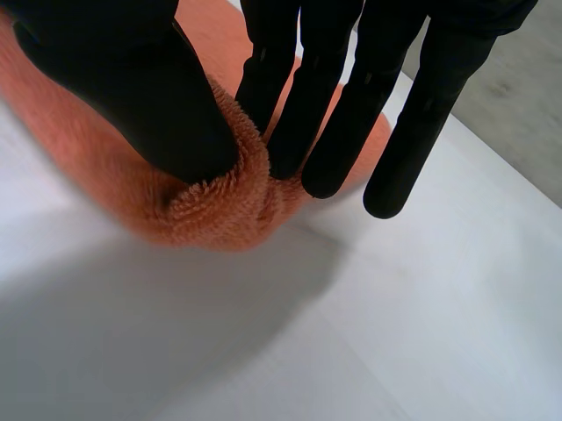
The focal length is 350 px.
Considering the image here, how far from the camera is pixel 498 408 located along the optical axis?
0.161 metres

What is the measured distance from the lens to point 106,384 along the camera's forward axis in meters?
0.092

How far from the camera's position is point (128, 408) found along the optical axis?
91 mm

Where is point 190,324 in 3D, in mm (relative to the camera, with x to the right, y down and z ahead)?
(-29, 39, 115)

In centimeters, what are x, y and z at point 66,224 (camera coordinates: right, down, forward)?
(-7.1, 0.6, 11.5)

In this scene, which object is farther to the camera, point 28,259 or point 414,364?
point 414,364

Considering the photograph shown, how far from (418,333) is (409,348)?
0.49 inches

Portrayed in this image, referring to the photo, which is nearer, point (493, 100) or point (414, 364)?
point (414, 364)

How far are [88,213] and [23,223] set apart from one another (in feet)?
0.063

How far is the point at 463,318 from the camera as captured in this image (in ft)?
0.640

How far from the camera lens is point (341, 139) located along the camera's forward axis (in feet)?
0.404

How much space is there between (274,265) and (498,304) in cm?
16.9

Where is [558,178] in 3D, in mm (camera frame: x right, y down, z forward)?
(423, -44, 518)

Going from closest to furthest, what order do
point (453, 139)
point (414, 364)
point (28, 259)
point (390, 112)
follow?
1. point (28, 259)
2. point (414, 364)
3. point (390, 112)
4. point (453, 139)

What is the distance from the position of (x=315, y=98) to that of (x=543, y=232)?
39.1 centimetres

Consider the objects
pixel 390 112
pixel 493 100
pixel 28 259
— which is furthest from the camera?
pixel 493 100

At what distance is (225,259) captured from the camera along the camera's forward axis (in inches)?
5.49

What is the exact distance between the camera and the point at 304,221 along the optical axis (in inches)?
7.14

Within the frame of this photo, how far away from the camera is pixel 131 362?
9.9cm

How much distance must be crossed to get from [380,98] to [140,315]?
11.1 centimetres

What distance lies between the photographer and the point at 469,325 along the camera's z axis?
0.635 ft

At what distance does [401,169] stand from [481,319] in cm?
14.1

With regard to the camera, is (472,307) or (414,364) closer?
(414,364)
